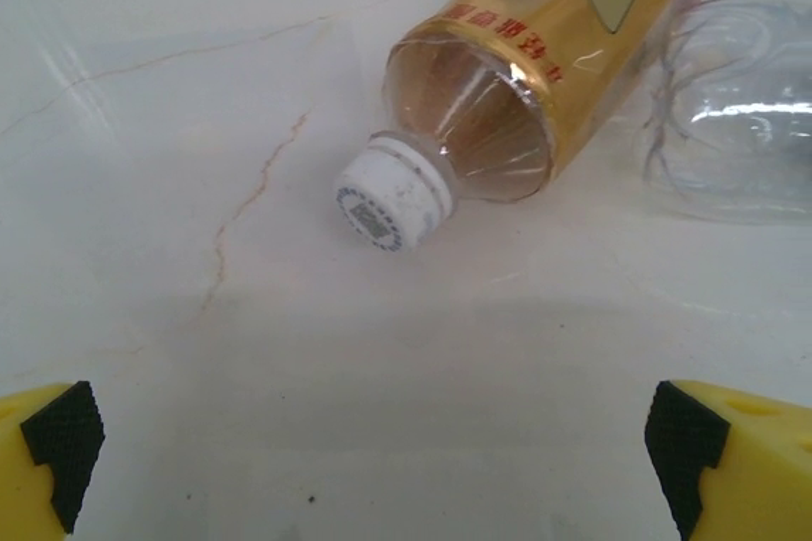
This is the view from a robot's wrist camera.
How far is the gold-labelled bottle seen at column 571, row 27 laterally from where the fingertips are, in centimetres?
My estimate is 5.6 cm right.
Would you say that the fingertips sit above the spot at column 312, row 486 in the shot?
Yes.
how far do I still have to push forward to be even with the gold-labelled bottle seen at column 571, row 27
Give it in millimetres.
Around 88 mm forward.
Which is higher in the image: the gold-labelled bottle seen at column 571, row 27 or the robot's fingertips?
The gold-labelled bottle seen at column 571, row 27 is higher in the image.
